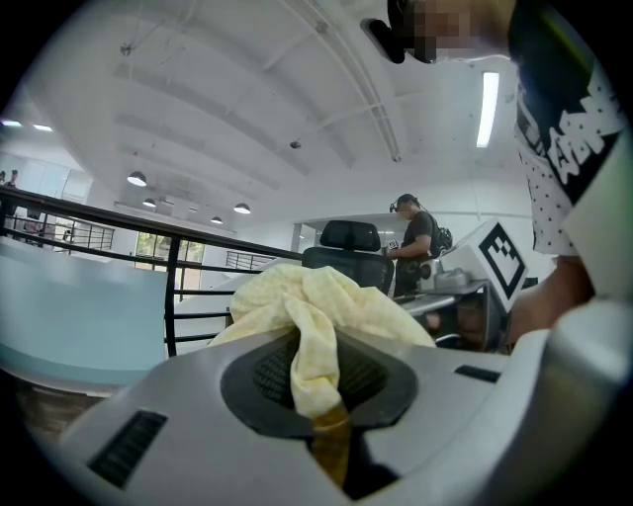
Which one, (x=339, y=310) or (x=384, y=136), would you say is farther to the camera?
(x=384, y=136)

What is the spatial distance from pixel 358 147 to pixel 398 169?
101.2 centimetres

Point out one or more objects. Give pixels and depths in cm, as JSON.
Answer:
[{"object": "cloth", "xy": [318, 300], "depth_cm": 10.8}]

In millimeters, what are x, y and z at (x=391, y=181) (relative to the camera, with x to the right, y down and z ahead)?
(1659, -1548, 2839)

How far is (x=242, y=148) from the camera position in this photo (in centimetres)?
324.8

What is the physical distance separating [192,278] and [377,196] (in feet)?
27.548

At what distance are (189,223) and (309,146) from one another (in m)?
5.694

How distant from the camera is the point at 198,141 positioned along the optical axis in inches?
109.44

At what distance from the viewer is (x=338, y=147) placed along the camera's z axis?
2926 mm

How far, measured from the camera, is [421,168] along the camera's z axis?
243.1 centimetres

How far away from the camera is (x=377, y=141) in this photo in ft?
8.456

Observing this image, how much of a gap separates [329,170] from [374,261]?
383.9 centimetres

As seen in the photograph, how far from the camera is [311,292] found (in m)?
0.111

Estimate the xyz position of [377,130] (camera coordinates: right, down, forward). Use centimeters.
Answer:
(112.3, -218.6, 211.0)

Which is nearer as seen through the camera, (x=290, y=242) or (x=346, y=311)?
(x=346, y=311)

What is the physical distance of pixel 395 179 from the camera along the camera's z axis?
2.784 m

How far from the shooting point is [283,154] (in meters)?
3.434

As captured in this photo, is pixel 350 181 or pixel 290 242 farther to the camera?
pixel 290 242
